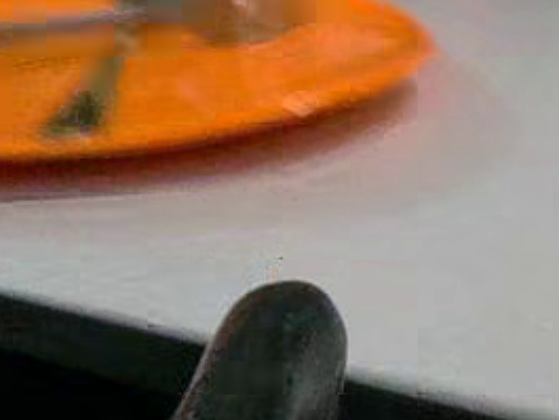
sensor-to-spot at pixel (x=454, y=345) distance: 0.171 metres
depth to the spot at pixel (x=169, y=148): 0.271 metres
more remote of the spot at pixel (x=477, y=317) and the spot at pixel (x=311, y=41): the spot at pixel (x=311, y=41)
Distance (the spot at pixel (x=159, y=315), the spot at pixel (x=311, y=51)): 0.155 metres
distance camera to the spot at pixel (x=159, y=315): 0.194 metres
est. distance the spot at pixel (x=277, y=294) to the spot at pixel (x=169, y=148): 0.179 metres
